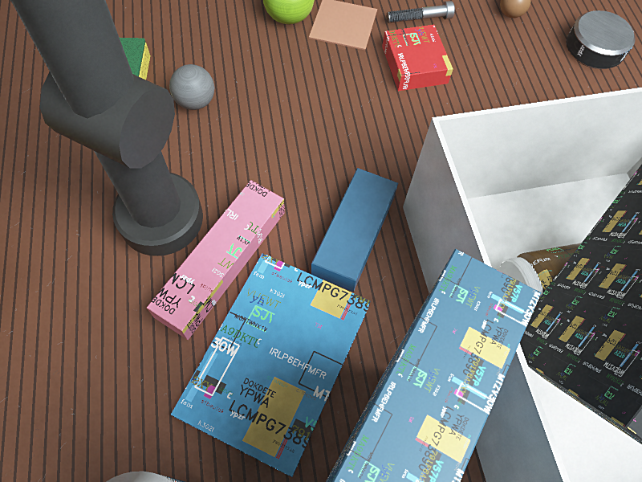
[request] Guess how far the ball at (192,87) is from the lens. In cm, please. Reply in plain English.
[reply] Around 68.5 centimeters.
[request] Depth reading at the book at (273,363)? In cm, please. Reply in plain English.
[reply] Looks like 57.4 centimeters.
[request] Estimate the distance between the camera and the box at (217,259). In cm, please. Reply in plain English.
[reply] It's about 59.8 centimeters away.
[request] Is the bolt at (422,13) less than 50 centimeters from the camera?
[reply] nope
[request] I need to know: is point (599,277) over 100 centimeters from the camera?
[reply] nope
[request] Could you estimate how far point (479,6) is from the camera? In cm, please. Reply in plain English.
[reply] Around 83.6 centimeters.
